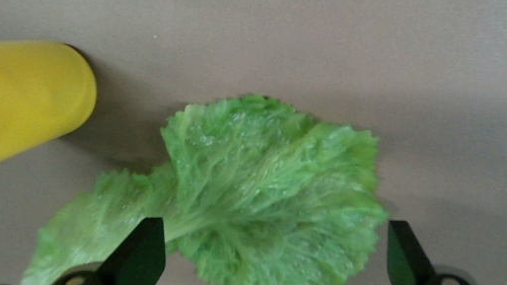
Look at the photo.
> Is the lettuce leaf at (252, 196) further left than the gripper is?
Yes.
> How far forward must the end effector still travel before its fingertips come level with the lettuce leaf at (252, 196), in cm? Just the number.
1.7
